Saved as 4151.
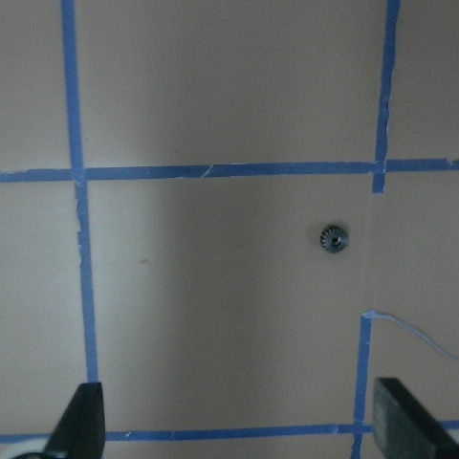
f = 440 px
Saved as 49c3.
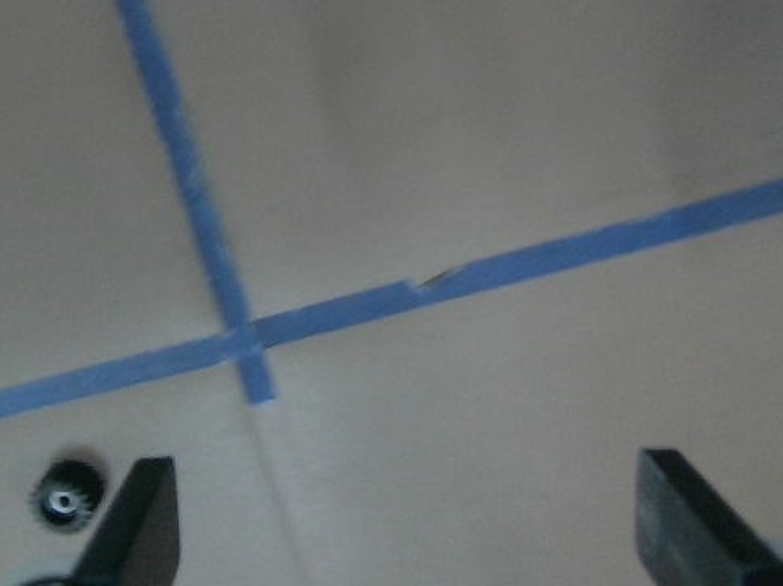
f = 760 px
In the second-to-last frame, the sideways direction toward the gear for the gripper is right.
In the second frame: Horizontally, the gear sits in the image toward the left.
